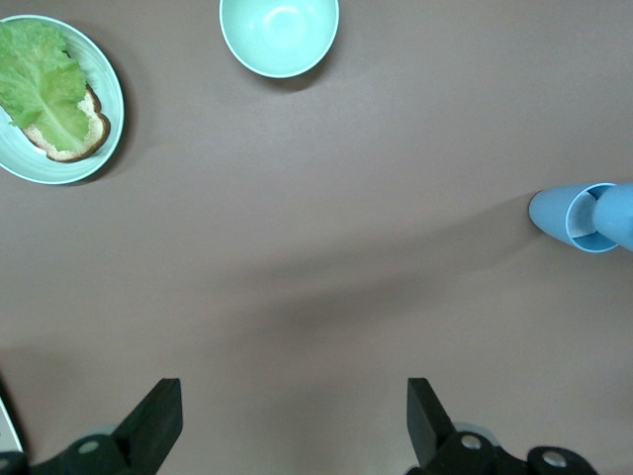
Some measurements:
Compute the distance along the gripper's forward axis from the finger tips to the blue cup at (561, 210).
About 28.3 centimeters.

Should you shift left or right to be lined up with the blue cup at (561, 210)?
Right.

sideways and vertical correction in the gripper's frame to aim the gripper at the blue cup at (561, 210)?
Right: 28.9 centimeters and up: 7.4 centimeters.

